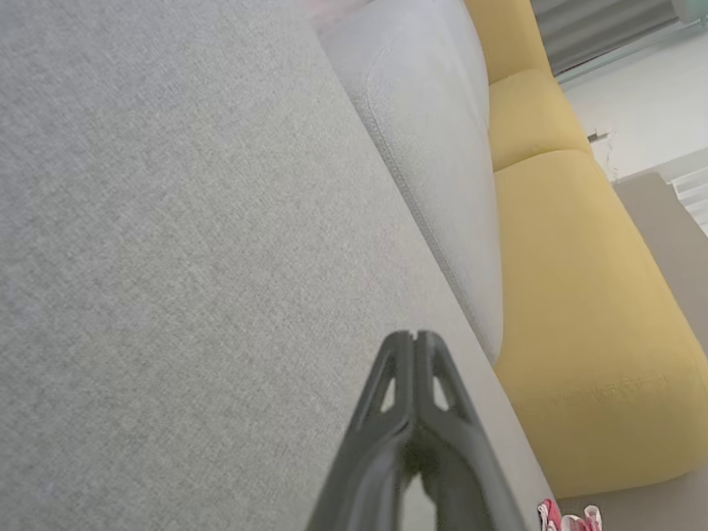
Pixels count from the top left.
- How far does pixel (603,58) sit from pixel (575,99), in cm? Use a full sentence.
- The 3D distance between pixel (575,99) and pixel (603,58) comes to 68.8 cm.
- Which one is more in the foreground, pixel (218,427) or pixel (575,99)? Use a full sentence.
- Out of pixel (218,427) and pixel (575,99), closest to the camera is pixel (218,427).
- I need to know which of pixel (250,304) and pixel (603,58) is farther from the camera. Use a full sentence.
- Checking pixel (250,304) against pixel (603,58), the farther from the camera turns out to be pixel (603,58).
